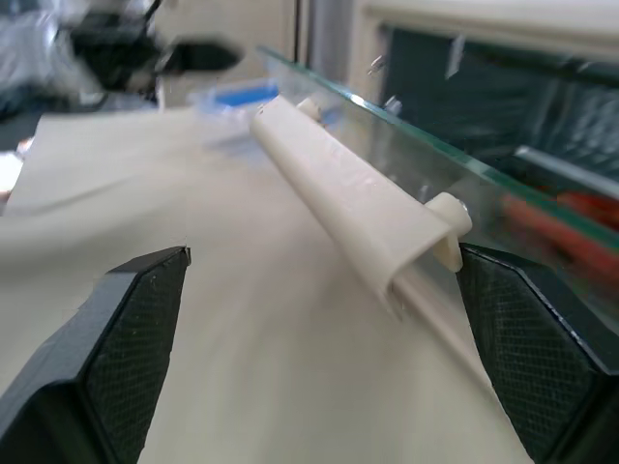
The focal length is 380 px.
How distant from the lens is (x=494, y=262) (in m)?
0.081

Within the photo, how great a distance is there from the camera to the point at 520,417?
0.230ft

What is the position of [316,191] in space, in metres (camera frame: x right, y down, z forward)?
(0.004, -0.015, 0.138)

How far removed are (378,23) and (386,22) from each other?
0.010 meters

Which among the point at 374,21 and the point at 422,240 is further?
the point at 374,21

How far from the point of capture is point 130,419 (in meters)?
0.066

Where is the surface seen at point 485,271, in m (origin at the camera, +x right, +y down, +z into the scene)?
(0.040, 0.009, 0.084)

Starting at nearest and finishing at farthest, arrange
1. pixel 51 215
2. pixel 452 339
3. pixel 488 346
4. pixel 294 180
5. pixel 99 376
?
pixel 99 376
pixel 488 346
pixel 294 180
pixel 452 339
pixel 51 215

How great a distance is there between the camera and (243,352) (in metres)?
0.242

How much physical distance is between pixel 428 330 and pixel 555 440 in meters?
0.202

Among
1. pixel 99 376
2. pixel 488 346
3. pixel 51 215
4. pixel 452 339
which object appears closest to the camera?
pixel 99 376

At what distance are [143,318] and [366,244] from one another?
6.0cm

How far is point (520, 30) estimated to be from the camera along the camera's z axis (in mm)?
160

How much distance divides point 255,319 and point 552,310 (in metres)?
0.223

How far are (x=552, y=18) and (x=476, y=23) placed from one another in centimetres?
3.9

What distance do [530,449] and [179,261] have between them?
0.082 meters

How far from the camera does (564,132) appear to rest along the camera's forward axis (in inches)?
13.71

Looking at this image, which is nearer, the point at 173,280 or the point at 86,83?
the point at 173,280

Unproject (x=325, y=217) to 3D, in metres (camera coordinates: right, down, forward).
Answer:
(0.007, -0.005, 0.131)

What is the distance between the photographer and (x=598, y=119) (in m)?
0.324

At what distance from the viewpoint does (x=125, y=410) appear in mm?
65

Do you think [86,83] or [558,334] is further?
[86,83]

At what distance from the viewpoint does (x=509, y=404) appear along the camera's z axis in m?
0.074
